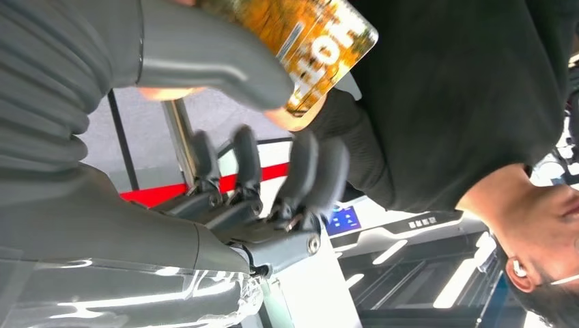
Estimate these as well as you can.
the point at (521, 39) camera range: 41.0 cm.
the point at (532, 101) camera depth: 42.6 cm.
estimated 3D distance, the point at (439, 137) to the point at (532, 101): 13.5 cm.
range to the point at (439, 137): 45.3 cm.
